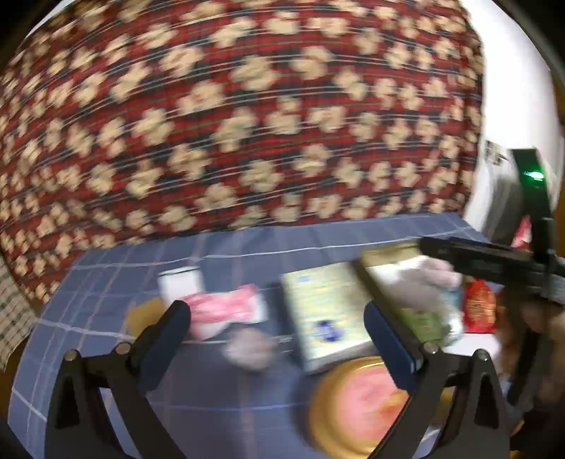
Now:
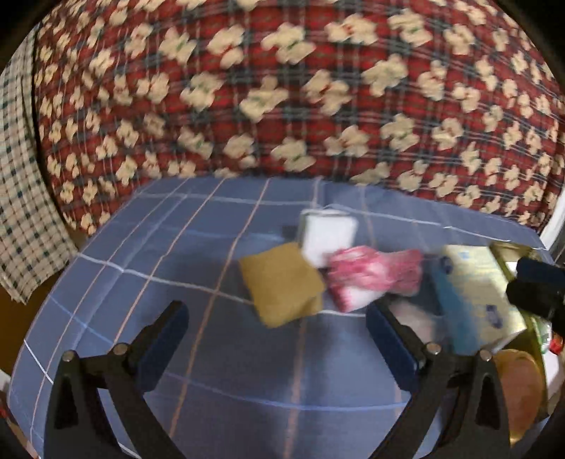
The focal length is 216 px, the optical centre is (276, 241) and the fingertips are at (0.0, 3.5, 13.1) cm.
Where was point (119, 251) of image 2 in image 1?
[65, 315]
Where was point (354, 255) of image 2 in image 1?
[192, 299]
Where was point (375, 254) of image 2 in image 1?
[208, 296]
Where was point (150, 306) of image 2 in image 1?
[87, 350]
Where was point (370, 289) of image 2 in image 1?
[212, 322]
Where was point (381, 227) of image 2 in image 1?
[249, 265]
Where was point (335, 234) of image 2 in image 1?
[185, 286]
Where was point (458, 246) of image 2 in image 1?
[300, 271]
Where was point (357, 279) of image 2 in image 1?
[195, 317]
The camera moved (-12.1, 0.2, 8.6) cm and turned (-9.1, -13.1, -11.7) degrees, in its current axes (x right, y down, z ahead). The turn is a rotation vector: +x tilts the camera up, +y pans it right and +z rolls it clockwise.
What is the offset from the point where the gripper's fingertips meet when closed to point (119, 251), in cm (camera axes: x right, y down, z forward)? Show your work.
In image 1: (65, 315)
Lens distortion: too large to triangulate
Estimated depth ≈ 25.0 cm
Right of the camera ≈ -22.6 cm
Down from the camera ≈ 1.5 cm
From the fingertips = (right, down, depth) - fingertips = (-22.6, 1.5, 25.0) - (0.0, 3.5, 13.1) = (-22.6, -2.0, 11.9) cm
If I closed now, would that point be between the fingertips? no
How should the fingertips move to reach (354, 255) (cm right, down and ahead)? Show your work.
In image 1: (192, 299)
Lens distortion: too large to triangulate
Estimated depth ≈ 17.6 cm
Right of the camera ≈ 6.7 cm
Down from the camera ≈ 1.2 cm
From the fingertips = (right, down, depth) - fingertips = (6.7, 1.2, 17.6) - (0.0, 3.5, 13.1) = (6.7, -2.3, 4.5) cm
If I closed now, would that point be between the fingertips? no
